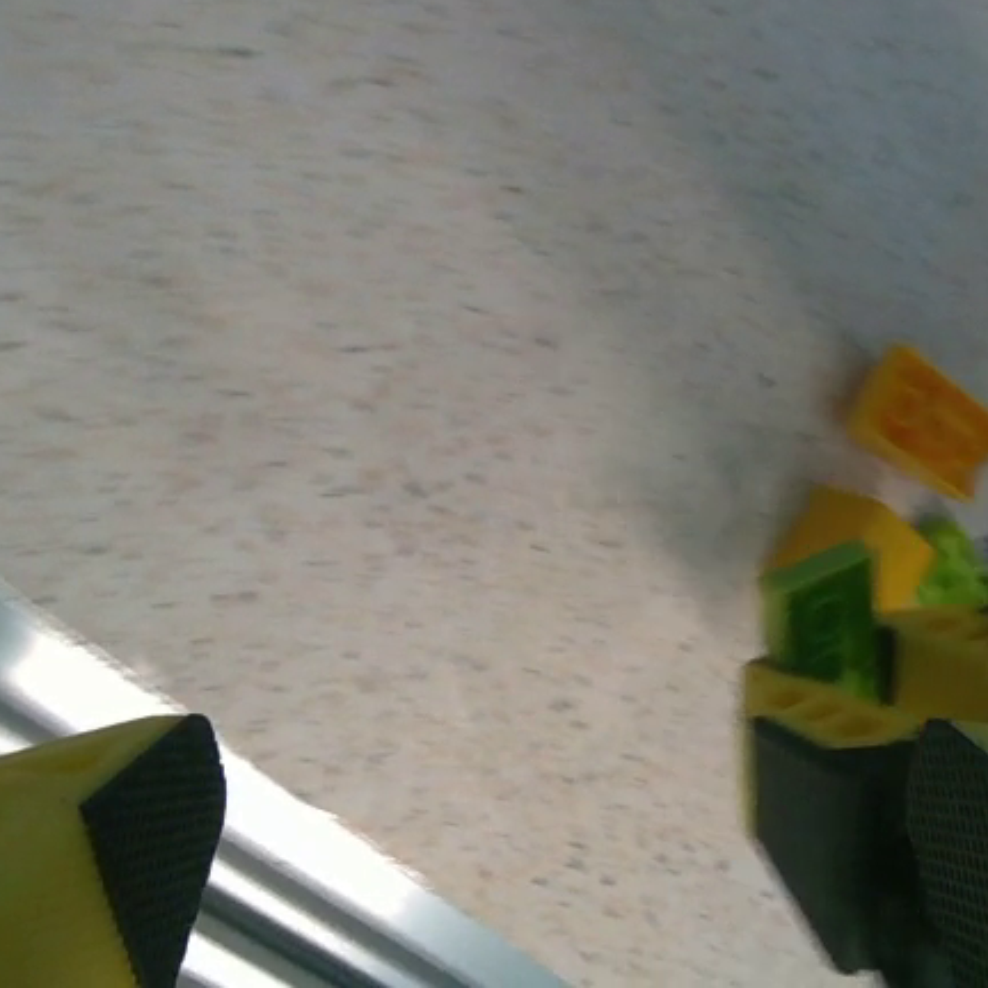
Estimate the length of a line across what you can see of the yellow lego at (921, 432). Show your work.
Actual size ≈ 3.3 cm
Endpoints: (900, 467), (952, 383)
Size in the image = sqrt((952 - 900)^2 + (467 - 383)^2) = 99 px
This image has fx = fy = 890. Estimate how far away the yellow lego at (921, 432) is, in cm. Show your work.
Depth = focal length * actual size / size in the image = 890 * 3.3 / 99 = 29.7 cm
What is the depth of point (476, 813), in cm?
27.5
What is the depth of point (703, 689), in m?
0.304
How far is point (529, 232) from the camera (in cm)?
25.3
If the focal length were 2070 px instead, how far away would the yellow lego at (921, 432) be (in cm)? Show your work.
Depth = focal length * actual size / size in the image = 2070 * 3.3 / 99 = 69.0 cm
